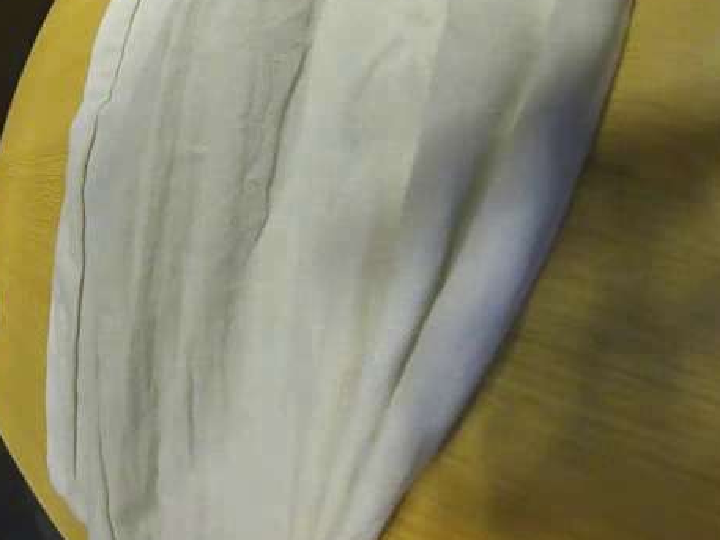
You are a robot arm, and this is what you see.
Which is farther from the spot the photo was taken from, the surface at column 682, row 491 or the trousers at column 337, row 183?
My answer is the trousers at column 337, row 183.
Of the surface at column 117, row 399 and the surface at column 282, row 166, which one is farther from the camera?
The surface at column 117, row 399 is the farther one.
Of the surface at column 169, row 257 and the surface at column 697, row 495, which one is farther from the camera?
The surface at column 169, row 257 is deeper.
